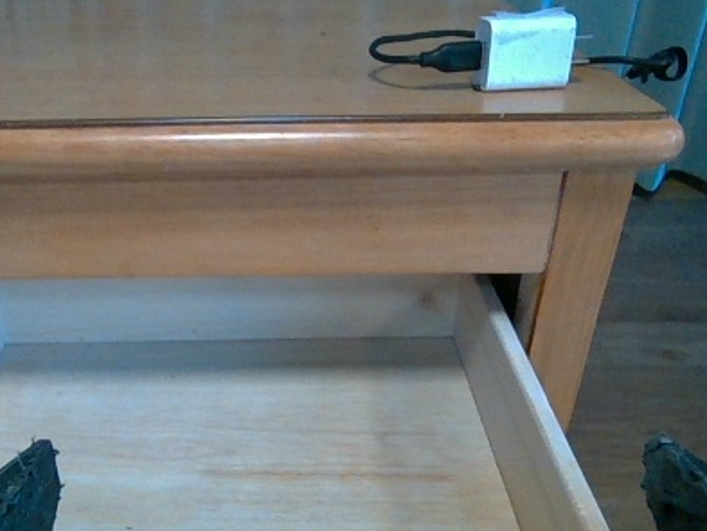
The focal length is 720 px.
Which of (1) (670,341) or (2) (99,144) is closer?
(2) (99,144)

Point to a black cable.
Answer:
[454, 56]

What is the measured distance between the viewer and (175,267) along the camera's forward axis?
0.391 m

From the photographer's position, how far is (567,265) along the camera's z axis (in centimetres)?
41.7

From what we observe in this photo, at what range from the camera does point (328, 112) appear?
1.199 feet

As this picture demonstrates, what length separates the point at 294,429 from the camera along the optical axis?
1.467 ft

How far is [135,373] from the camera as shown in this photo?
1.577ft

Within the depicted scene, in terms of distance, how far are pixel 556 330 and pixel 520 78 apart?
0.485 feet

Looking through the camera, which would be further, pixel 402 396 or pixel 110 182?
pixel 402 396

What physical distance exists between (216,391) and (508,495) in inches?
7.69

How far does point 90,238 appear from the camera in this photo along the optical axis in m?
0.376

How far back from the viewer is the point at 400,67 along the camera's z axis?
0.456m

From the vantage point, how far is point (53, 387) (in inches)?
18.19

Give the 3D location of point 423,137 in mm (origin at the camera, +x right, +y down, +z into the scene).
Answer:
(33, -62, 359)

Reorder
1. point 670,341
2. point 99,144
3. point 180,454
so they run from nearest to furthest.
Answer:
1. point 99,144
2. point 180,454
3. point 670,341

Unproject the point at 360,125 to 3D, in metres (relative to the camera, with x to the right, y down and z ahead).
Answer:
(0.003, -0.069, 0.358)

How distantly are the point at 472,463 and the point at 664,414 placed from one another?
701 mm

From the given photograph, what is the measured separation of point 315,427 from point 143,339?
153 millimetres
